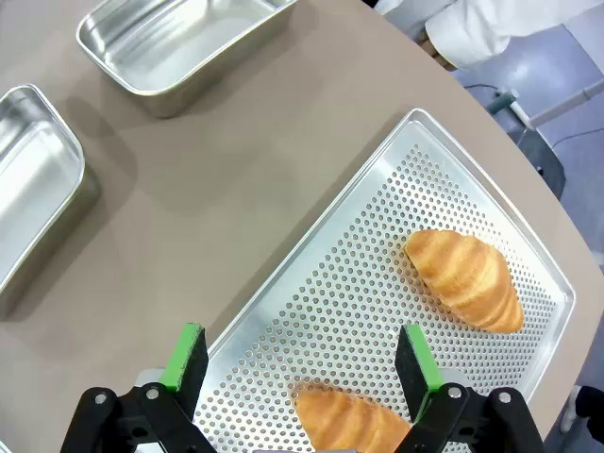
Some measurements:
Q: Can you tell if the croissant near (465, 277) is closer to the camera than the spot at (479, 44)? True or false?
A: true
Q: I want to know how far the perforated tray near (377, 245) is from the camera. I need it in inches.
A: Close to 11.1 in.
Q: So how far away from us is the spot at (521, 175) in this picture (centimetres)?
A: 33.4 cm, roughly.
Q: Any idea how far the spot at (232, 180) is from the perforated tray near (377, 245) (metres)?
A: 0.131 m or so.
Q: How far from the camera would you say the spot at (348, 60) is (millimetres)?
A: It's 306 mm away.
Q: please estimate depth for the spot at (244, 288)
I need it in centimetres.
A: Its depth is about 25.6 cm.
